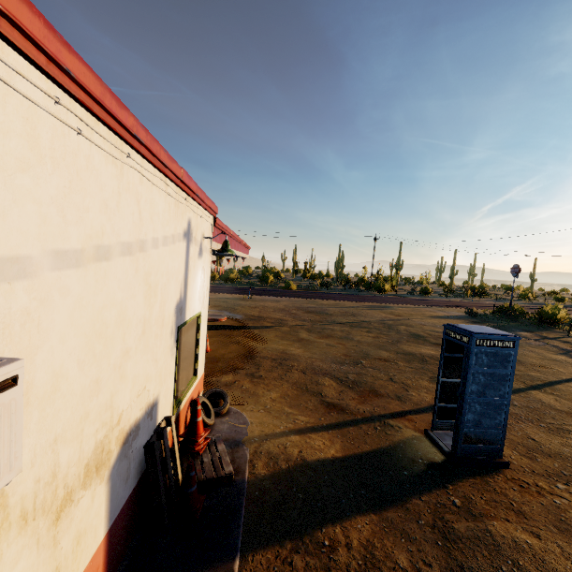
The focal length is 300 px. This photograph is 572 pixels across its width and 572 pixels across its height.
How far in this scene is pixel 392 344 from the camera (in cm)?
1518

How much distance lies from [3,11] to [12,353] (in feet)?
5.91

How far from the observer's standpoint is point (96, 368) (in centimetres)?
275

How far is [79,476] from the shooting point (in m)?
2.60

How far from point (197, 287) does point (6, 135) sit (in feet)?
15.8

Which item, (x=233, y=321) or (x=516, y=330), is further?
(x=516, y=330)

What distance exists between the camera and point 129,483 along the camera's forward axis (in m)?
3.67

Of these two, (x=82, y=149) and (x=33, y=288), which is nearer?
(x=33, y=288)

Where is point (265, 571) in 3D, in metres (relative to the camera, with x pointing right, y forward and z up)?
(-0.25, 3.66, -3.51)

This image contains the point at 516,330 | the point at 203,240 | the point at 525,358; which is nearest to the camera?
the point at 203,240

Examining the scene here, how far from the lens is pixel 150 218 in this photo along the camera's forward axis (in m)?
3.68

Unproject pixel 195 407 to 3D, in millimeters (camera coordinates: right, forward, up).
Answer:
(-1694, 5609, -2276)

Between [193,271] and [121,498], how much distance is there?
3709mm

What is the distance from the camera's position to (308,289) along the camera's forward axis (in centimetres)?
4105

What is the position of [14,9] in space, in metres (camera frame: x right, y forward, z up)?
(-1.39, 1.57, 1.41)

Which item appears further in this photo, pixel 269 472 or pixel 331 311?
pixel 331 311

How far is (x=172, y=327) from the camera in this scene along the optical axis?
4.91m

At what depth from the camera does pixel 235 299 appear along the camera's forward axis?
87.3 feet

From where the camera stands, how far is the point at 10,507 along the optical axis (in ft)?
6.19

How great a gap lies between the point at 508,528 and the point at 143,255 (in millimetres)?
6596

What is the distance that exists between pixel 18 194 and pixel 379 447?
716 cm

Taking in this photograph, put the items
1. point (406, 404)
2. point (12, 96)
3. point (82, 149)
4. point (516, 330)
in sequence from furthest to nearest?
point (516, 330) → point (406, 404) → point (82, 149) → point (12, 96)

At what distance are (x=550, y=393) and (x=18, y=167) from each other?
14289 mm
